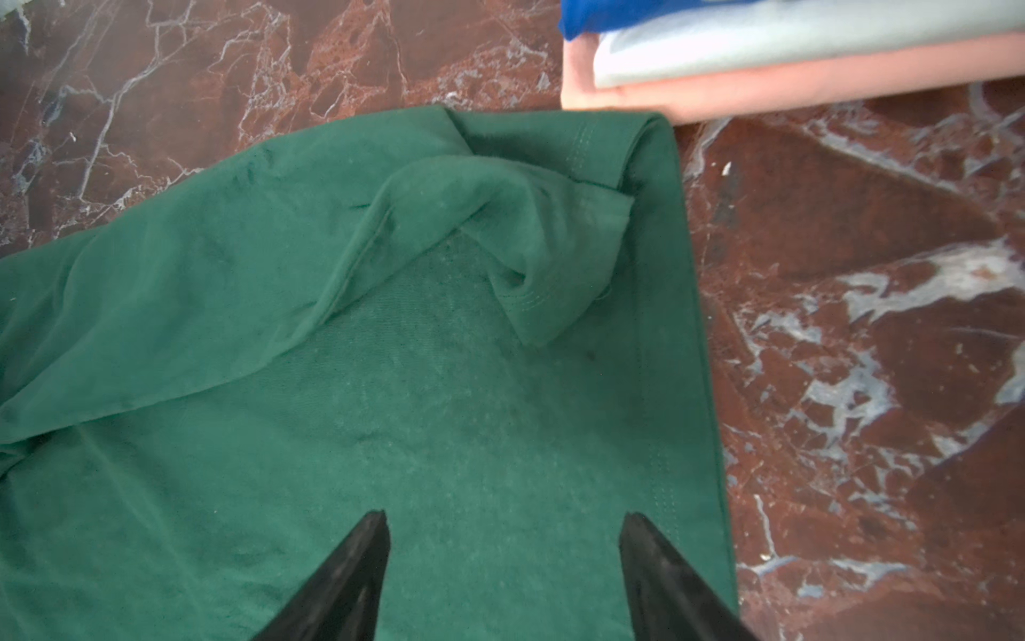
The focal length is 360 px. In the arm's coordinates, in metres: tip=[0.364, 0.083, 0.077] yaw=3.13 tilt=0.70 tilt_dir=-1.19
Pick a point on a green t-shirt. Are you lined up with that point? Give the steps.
Green t-shirt: pixel (393, 319)
Spot straight below the gripper: (542, 472)
Error right in the picture ≈ -0.077 m
Error up in the picture ≈ 0.067 m
Picture right, in the arm's axes = (cos(yaw), sin(yaw)) = (cos(3.13), sin(3.13)) = (-1.000, 0.012)
Picture up, in the arm's axes = (-sin(yaw), cos(yaw)) = (-0.012, -1.000)
Move = error right × picture right + error up × picture up = -0.077 × (-1.000, 0.012) + 0.067 × (-0.012, -1.000) = (0.076, -0.068) m
New position = tip + move = (0.364, 0.083) + (0.076, -0.068) = (0.440, 0.015) m
Distance to move = √(0.076² + (-0.068)²) = 0.102 m
Lined up (within 0.02 m)? 0.102 ≥ 0.02, so no
